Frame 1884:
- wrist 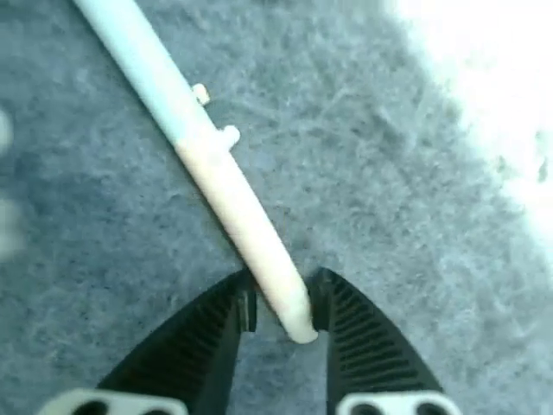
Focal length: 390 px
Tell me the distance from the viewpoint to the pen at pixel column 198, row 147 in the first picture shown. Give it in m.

0.105 m

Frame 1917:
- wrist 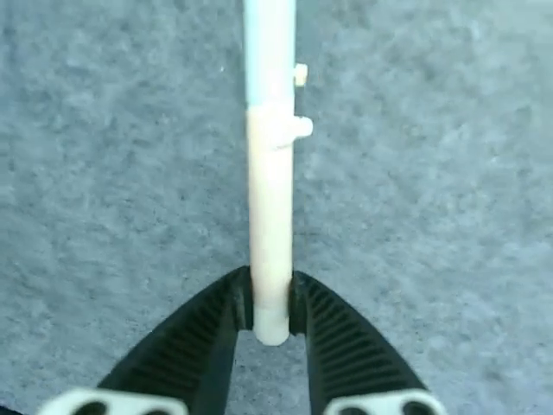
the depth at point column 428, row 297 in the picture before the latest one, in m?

0.127 m

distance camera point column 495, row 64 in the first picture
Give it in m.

0.103 m

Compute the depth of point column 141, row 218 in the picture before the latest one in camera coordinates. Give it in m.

0.119 m

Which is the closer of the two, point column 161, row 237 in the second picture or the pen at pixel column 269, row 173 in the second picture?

the pen at pixel column 269, row 173 in the second picture

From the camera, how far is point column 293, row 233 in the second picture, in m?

0.145 m

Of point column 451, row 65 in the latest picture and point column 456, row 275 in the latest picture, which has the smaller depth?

point column 451, row 65 in the latest picture

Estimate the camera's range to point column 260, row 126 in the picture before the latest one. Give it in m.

0.109 m

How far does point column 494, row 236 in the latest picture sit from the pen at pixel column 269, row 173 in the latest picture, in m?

0.089 m

